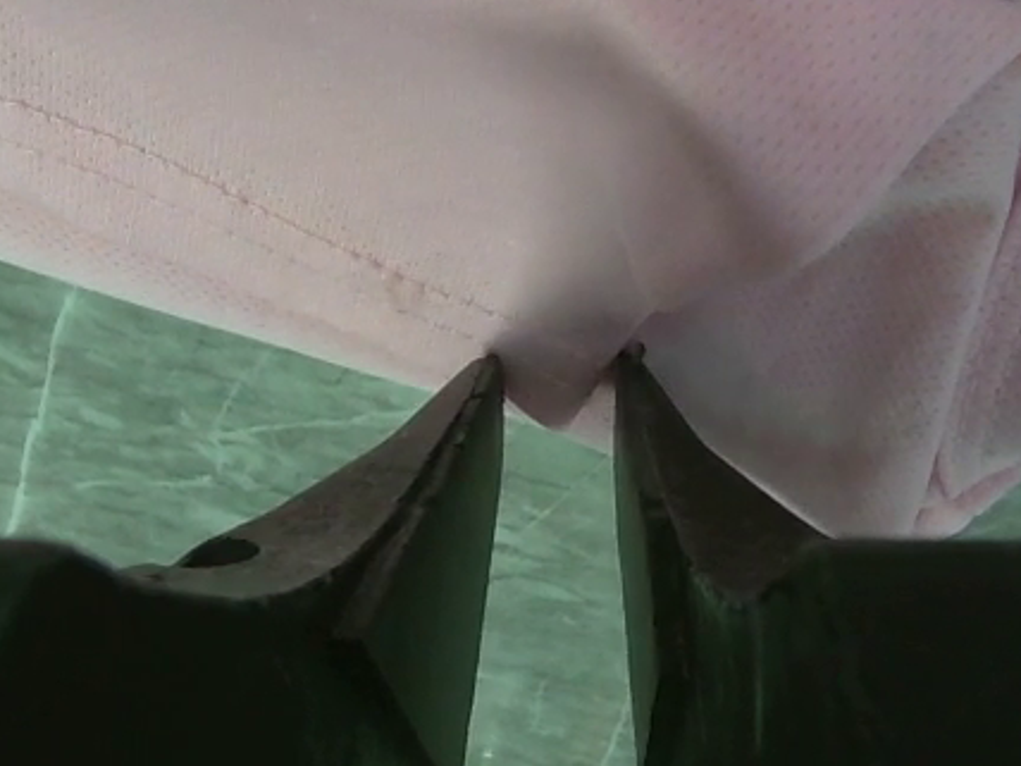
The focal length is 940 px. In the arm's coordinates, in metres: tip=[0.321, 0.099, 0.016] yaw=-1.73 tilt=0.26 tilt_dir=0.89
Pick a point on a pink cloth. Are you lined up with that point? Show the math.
Pink cloth: pixel (201, 27)
Spot straight below the gripper: (555, 383)
Gap right in the image ≈ -0.038 m
Gap up in the image ≈ 0.063 m
Image right, in the arm's axes = (cos(yaw), sin(yaw)) = (cos(-1.73), sin(-1.73)) = (-0.159, -0.987)
Image up, in the arm's axes = (-sin(yaw), cos(yaw)) = (0.987, -0.159)
Move = gap right * image right + gap up * image up = -0.038 * (-0.159, -0.987) + 0.063 * (0.987, -0.159) = (0.068, 0.027) m
New position = tip + move = (0.321, 0.099) + (0.068, 0.027) = (0.389, 0.126) m
Distance to move = sqrt(0.068^2 + 0.027^2) = 0.073 m
Lined up (within 0.02 m)? 0.073 >= 0.02, so no
